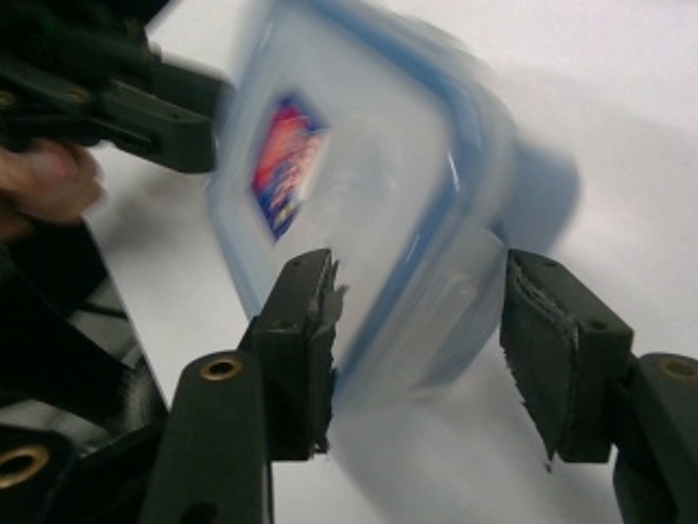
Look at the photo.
Estimate how far from the lens the point at (596, 177) is. No need to be exact. Use a full sentence. The z-distance from the camera to the point at (596, 177) is 15 cm.
What's the camera's distance to the point at (594, 450)? No need to be exact. Use a full sentence. The camera is separated from the point at (594, 450) by 7 cm.
Could you work out the distance between the point at (620, 308) and the point at (171, 217)? No need to be exact. Use a full sentence. The estimated distance from the point at (171, 217) to the point at (620, 308) is 24 cm.
What depth does the camera see the point at (123, 282) at? No need to be exact. Use a full sentence. The point at (123, 282) appears at a camera distance of 27 cm.
Of the two, the point at (166, 298) and the point at (620, 308), which one is farther back? Use a full sentence. Checking the point at (166, 298) against the point at (620, 308), the farther from the camera turns out to be the point at (166, 298).
Using depth, how far is the point at (594, 450) from the point at (123, 282)? No need to be exact. Use a full sentence. A string stretched from the point at (594, 450) to the point at (123, 282) would measure 26 cm.
Distance of the point at (171, 217) from the lens? No need to be exact. Use a full sentence. The estimated depth of the point at (171, 217) from the camera is 28 cm.
Camera distance of the point at (526, 230)? No need to be exact. Use a full sentence. The depth of the point at (526, 230) is 15 cm.
